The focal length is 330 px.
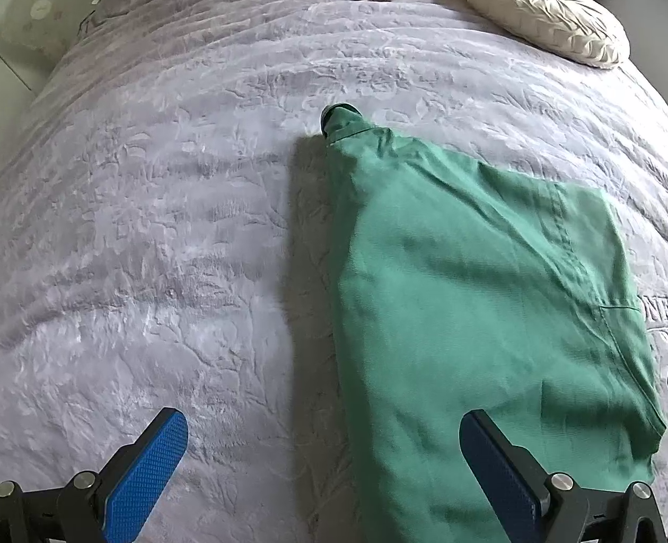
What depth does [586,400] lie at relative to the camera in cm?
15.1

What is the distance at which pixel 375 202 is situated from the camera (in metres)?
0.220

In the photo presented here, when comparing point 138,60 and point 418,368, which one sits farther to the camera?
point 138,60

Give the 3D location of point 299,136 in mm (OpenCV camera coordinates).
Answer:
(-35, -143, 322)

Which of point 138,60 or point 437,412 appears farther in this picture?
point 138,60

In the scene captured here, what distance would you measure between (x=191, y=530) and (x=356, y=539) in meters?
0.126

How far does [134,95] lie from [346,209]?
433mm

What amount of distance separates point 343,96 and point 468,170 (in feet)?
0.584

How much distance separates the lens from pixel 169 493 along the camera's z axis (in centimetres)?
18.7

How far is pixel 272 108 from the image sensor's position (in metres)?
0.344

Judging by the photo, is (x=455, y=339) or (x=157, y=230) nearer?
(x=455, y=339)

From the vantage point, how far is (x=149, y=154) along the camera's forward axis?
330 mm

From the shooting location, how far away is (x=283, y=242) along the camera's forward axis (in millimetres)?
276

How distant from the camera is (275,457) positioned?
199 millimetres

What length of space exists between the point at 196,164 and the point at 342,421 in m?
0.292

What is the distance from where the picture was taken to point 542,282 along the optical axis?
0.624 ft

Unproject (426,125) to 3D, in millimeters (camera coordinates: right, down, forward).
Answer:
(95, -152, 306)

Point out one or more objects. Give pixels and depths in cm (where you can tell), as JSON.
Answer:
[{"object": "lilac bedspread", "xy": [133, 251], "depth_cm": 28.1}, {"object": "green garment", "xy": [467, 304], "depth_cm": 19.3}, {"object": "cream round cushion", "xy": [546, 24]}]
